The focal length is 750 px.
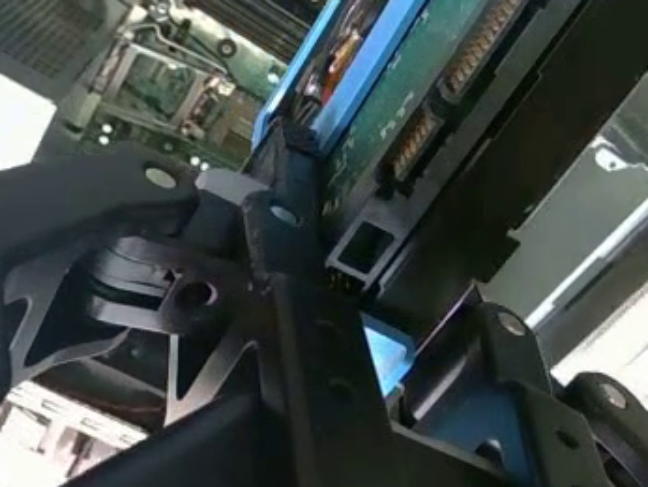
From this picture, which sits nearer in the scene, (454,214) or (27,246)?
(27,246)

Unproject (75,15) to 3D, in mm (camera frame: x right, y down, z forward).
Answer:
(-129, -118, 382)

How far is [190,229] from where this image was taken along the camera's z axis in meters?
0.113

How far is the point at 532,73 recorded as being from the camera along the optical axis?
0.108 metres

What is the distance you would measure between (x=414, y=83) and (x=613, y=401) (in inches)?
2.35

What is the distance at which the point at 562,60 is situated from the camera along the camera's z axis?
0.107 m

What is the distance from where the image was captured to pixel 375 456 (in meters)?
0.075

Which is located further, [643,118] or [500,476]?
[643,118]

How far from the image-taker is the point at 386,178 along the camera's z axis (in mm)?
119

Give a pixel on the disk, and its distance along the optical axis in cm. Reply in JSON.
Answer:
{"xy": [461, 42], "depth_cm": 11.0}

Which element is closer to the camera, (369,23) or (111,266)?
(111,266)

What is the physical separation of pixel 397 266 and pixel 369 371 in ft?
0.130

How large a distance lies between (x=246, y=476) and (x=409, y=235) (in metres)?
0.059

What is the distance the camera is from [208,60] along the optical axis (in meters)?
0.434

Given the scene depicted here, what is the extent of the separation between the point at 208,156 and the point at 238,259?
1.205ft

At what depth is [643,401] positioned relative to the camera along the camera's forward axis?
615mm

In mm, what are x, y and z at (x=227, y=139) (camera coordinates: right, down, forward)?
(-61, -65, 466)

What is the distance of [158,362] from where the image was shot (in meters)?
0.406
